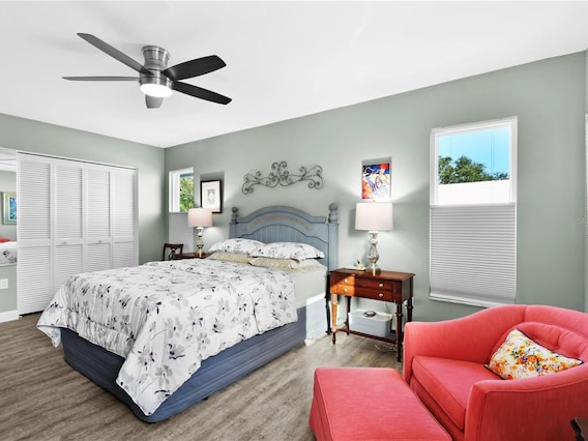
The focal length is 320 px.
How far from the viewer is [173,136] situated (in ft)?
16.8

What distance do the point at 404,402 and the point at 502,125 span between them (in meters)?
2.61

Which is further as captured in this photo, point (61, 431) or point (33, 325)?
point (33, 325)

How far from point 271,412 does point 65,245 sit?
13.6 feet

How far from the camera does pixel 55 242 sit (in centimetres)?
448

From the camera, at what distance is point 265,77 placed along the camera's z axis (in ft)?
10.0

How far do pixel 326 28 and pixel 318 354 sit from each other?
279 centimetres

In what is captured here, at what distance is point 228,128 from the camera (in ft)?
15.7

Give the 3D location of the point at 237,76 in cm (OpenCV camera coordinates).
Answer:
(-54, -137, 302)

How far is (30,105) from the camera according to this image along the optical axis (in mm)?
3687

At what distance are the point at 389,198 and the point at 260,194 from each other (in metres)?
1.91

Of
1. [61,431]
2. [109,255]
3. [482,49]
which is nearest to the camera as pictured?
[61,431]

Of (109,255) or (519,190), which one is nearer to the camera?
(519,190)

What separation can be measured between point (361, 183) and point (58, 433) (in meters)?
3.36

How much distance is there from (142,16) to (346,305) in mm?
3293

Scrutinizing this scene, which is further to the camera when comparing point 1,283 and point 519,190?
point 1,283

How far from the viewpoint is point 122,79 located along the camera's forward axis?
2.37 meters

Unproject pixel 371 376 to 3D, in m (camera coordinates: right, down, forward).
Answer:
(0.44, 0.90, 1.86)

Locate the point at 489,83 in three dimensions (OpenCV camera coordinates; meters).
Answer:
(1.80, -1.27, 3.01)

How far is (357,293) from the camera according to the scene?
10.5 ft

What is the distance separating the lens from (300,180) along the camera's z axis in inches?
166

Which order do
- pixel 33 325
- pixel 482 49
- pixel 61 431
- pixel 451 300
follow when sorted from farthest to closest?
pixel 33 325 → pixel 451 300 → pixel 482 49 → pixel 61 431

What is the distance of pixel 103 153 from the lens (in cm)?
505
